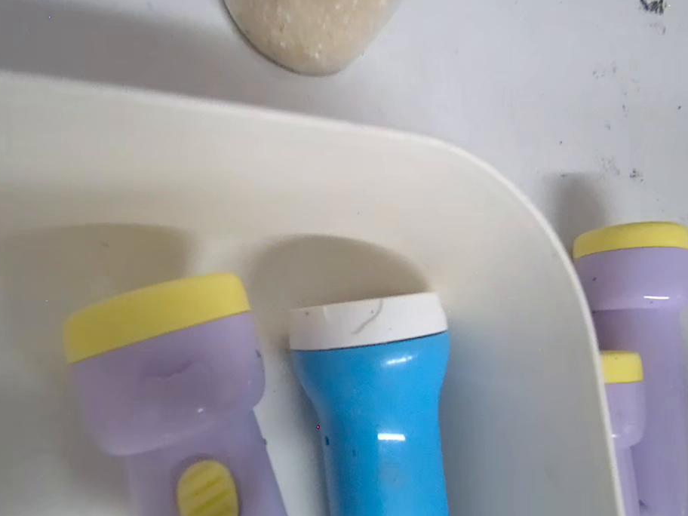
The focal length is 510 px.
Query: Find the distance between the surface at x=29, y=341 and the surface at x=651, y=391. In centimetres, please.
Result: 22.5
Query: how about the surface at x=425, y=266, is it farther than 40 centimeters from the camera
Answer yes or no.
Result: No
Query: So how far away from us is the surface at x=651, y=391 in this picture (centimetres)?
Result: 20.8
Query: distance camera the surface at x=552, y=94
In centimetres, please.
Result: 27.1
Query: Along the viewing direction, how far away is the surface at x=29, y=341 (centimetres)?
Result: 13.3
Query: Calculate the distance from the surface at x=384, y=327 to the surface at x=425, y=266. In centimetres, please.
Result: 3.1
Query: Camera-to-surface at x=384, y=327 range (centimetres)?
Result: 13.5
